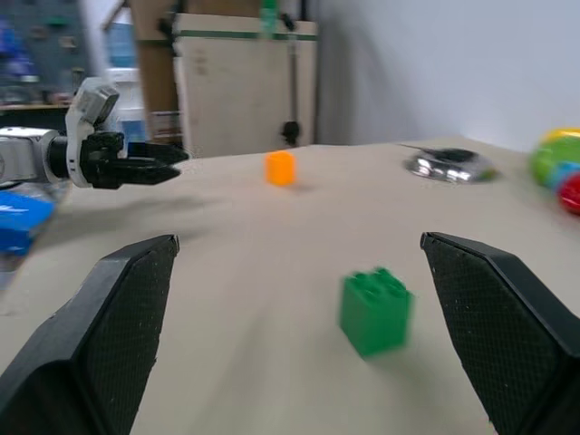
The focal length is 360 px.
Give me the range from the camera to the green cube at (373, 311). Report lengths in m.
Looking through the camera, the green cube at (373, 311) is about 0.213 metres away.
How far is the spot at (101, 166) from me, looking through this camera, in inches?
The spot at (101, 166) lies at roughly 15.1 inches from the camera.
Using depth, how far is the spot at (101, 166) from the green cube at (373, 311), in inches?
As the crow flies, the spot at (101, 166) to the green cube at (373, 311) is 12.8 inches.
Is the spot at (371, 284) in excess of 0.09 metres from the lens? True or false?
true
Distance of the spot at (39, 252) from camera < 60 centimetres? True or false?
true
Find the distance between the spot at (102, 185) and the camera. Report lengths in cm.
In this image, the depth of the spot at (102, 185) is roughly 39.7 centimetres.
